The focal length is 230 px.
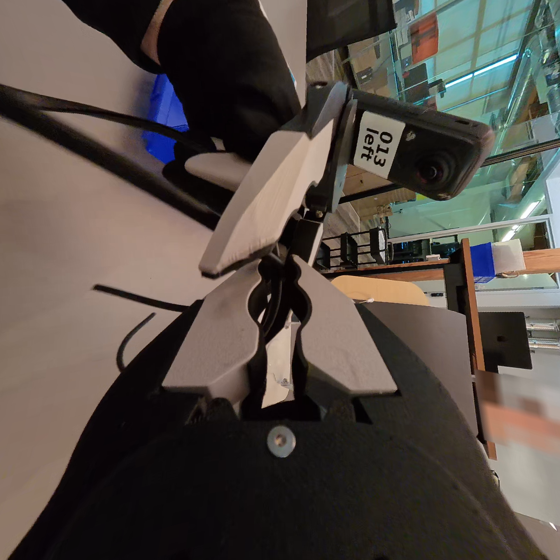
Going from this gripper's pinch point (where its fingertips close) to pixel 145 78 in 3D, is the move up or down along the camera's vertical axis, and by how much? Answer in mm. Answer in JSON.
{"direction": "up", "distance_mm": 284}

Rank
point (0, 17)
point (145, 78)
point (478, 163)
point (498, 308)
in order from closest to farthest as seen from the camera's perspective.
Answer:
point (478, 163) → point (0, 17) → point (145, 78) → point (498, 308)

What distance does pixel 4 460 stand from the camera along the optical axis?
206 mm

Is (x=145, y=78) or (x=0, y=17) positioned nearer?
(x=0, y=17)

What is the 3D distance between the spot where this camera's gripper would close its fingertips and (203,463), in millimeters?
119

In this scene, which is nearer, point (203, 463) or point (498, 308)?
point (203, 463)

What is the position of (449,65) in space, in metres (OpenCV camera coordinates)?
(3.060, -3.882, 4.246)

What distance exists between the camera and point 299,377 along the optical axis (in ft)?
0.246

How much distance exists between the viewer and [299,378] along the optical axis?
75 mm

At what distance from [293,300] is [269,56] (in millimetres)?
147

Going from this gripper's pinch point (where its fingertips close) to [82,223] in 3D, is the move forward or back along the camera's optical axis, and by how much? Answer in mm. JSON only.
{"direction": "forward", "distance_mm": 116}

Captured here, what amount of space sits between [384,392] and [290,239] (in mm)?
124

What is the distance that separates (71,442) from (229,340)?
300 mm

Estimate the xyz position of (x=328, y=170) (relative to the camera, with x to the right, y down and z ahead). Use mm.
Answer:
(30, -68, 146)

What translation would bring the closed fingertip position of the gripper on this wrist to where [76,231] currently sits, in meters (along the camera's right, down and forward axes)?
(-0.228, -0.040, 0.110)

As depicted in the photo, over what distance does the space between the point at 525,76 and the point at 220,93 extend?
648.0 cm

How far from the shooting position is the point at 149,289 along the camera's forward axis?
326 millimetres

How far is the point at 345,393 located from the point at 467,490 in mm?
28

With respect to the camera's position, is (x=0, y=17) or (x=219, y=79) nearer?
(x=219, y=79)

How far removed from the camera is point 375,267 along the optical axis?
82.22 inches

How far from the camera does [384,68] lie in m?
4.146

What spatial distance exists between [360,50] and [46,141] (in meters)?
5.454

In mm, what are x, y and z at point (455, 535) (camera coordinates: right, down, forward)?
(29, 42, 38)

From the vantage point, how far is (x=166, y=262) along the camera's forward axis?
351 millimetres

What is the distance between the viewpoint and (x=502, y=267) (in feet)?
4.385

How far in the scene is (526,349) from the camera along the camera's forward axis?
1.307 m

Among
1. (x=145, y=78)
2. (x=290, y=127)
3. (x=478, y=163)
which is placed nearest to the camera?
(x=290, y=127)
